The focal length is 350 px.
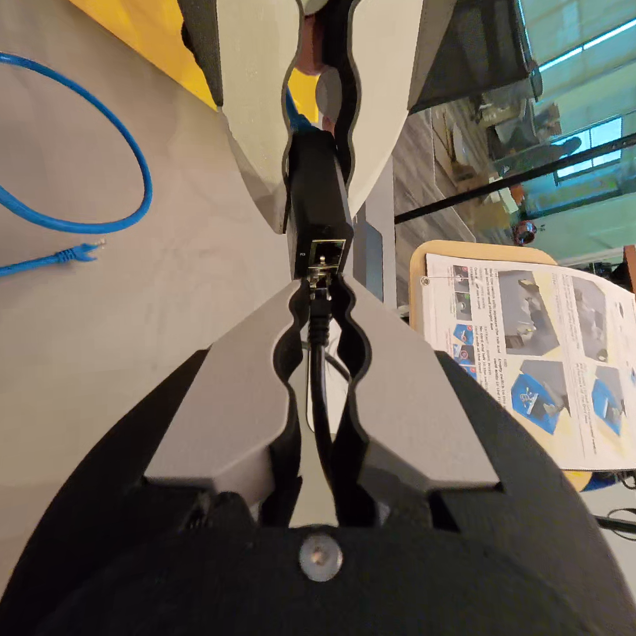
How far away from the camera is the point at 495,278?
51.2cm

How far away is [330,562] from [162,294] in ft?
1.196

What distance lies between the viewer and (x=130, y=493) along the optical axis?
6.1 cm

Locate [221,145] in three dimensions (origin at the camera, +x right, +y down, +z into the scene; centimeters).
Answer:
(-12.7, -22.7, 46.3)

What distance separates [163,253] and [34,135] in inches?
5.49

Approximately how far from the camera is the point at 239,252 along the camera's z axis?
46.2 centimetres

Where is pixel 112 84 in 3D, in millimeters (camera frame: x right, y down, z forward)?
(-211, -239, 360)

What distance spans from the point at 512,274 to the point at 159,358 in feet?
1.589

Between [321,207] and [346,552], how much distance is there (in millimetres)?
109

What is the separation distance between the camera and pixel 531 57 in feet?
16.071

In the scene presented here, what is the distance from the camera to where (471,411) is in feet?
0.254

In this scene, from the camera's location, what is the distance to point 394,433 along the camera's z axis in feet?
0.236

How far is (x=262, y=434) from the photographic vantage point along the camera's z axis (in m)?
0.072

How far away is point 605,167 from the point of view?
476.0cm

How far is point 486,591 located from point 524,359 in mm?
508

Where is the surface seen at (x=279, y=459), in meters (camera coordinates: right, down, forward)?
(-0.008, 0.028, 0.071)

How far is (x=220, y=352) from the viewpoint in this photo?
0.305ft

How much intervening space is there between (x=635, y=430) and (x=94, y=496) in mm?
689
